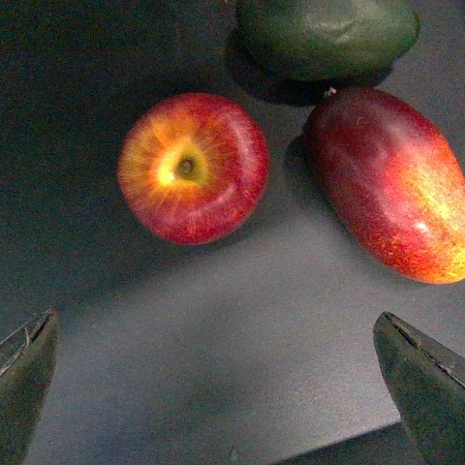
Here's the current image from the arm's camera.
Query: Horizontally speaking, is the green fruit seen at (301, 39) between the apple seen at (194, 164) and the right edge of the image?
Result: yes
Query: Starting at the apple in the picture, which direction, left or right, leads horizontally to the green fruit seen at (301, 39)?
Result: right
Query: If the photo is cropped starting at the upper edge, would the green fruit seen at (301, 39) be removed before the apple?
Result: yes
